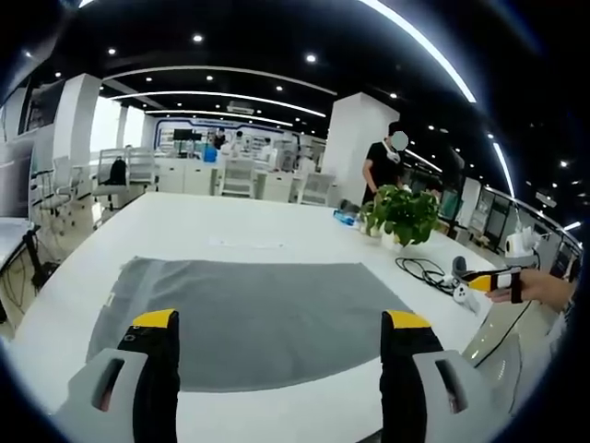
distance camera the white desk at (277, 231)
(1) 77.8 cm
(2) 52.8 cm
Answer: 1
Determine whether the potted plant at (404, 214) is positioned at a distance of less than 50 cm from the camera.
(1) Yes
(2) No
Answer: 2
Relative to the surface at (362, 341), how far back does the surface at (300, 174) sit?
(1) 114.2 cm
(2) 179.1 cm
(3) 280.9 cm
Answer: 3
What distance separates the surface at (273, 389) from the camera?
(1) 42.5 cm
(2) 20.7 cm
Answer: 2
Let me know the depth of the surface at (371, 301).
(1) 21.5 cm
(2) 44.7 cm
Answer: 2
